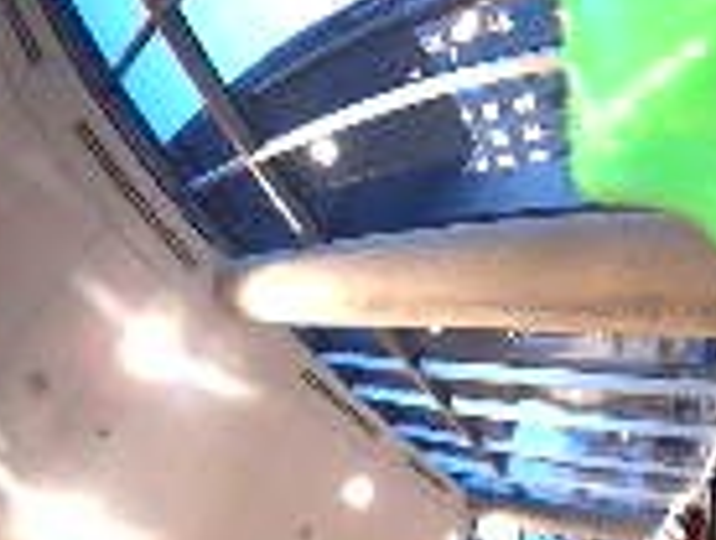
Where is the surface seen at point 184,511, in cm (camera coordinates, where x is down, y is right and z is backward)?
(192.1, -162.3, -301.3)

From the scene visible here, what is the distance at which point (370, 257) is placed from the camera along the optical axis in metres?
2.31

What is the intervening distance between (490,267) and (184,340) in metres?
2.66

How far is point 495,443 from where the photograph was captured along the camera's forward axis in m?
4.58

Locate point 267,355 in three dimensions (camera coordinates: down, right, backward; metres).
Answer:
(0.805, -0.910, -3.936)

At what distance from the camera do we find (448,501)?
5617 millimetres

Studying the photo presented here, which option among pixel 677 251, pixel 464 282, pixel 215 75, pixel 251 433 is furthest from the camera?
pixel 251 433

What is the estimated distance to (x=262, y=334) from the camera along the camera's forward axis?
3.93 m

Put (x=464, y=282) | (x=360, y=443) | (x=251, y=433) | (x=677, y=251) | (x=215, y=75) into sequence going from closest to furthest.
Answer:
(x=677, y=251), (x=464, y=282), (x=215, y=75), (x=251, y=433), (x=360, y=443)

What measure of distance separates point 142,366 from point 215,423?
83.4 cm

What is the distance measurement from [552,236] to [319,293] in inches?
58.72

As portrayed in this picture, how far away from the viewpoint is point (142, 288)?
312.7 cm

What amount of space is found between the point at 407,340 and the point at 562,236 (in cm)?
247.2

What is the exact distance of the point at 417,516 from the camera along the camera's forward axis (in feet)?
16.57

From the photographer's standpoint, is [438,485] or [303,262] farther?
[438,485]

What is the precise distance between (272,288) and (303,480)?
2.33 meters

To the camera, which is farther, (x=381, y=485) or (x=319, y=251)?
(x=381, y=485)

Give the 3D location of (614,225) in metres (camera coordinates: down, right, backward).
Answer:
(-0.225, 1.055, -1.441)

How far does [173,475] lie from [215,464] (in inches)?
15.99

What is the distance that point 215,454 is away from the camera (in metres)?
3.36

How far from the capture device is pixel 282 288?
283.2 centimetres

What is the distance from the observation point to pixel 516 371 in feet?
10.77
